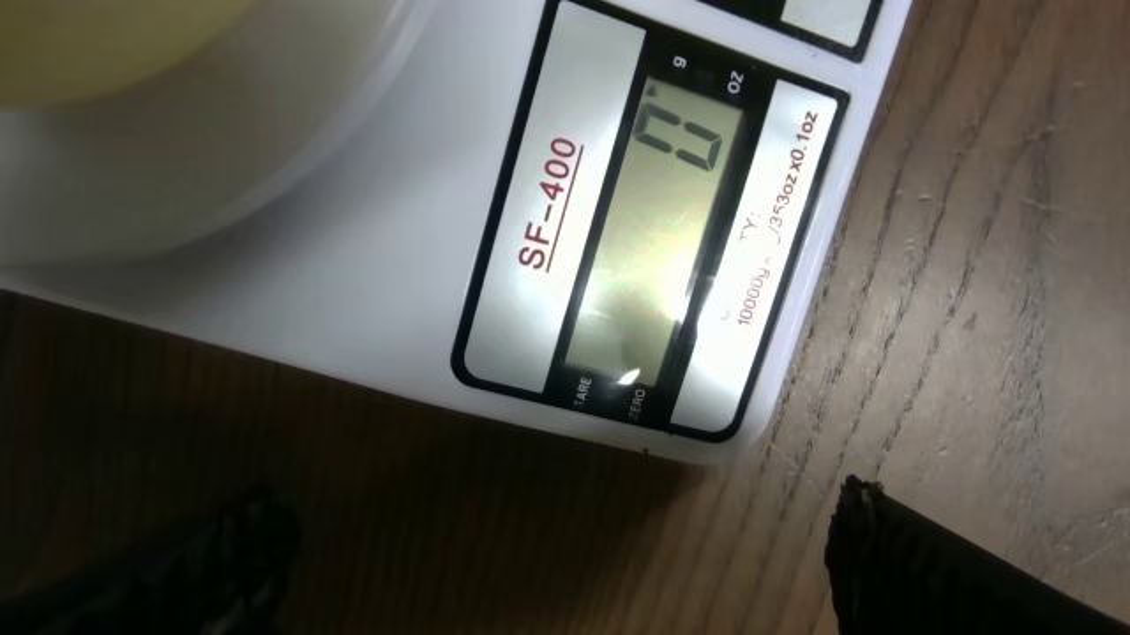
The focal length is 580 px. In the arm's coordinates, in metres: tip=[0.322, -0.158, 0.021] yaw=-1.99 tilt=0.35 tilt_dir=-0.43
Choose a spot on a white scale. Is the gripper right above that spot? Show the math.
White scale: pixel (535, 263)
Spot straight below the gripper: (564, 456)
Error right in the picture ≈ -0.006 m
Error up in the picture ≈ 0.042 m
Picture right, in the arm's axes = (cos(yaw), sin(yaw)) = (cos(-1.99), sin(-1.99)) = (-0.407, -0.913)
Picture up, in the arm's axes = (-sin(yaw), cos(yaw)) = (0.913, -0.407)
Move = error right * picture right + error up * picture up = -0.006 * (-0.407, -0.913) + 0.042 * (0.913, -0.407) = (0.041, -0.012) m
Goal = tip + move = (0.322, -0.158) + (0.041, -0.012) = (0.363, -0.170) m
Distance to move = sqrt(0.041^2 + (-0.012)^2) = 0.043 m
Lined up (within 0.02 m)? 0.043 >= 0.02, so no
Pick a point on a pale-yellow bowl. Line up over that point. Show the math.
Pale-yellow bowl: pixel (83, 46)
Spot straight below the gripper: (564, 456)
Error right in the picture ≈ -0.065 m
Error up in the picture ≈ 0.071 m
Picture right, in the arm's axes = (cos(yaw), sin(yaw)) = (cos(-1.99), sin(-1.99)) = (-0.407, -0.913)
Picture up, in the arm's axes = (-sin(yaw), cos(yaw)) = (0.913, -0.407)
Move = error right * picture right + error up * picture up = -0.065 * (-0.407, -0.913) + 0.071 * (0.913, -0.407) = (0.091, 0.030) m
Goal = tip + move = (0.322, -0.158) + (0.091, 0.030) = (0.413, -0.128) m
Distance to move = sqrt(0.091^2 + 0.030^2) = 0.096 m
Already lined up (within 0.02 m)? 0.096 >= 0.02, so no
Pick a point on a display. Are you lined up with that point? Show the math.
Display: pixel (684, 129)
Spot straight below the gripper: (564, 456)
Error right in the picture ≈ 0.020 m
Error up in the picture ≈ 0.066 m
Picture right, in the arm's axes = (cos(yaw), sin(yaw)) = (cos(-1.99), sin(-1.99)) = (-0.407, -0.913)
Picture up, in the arm's axes = (-sin(yaw), cos(yaw)) = (0.913, -0.407)
Move = error right * picture right + error up * picture up = 0.020 * (-0.407, -0.913) + 0.066 * (0.913, -0.407) = (0.052, -0.045) m
Goal = tip + move = (0.322, -0.158) + (0.052, -0.045) = (0.374, -0.203) m
Distance to move = sqrt(0.052^2 + (-0.045)^2) = 0.069 m
Lined up (within 0.02 m)? 0.069 >= 0.02, so no
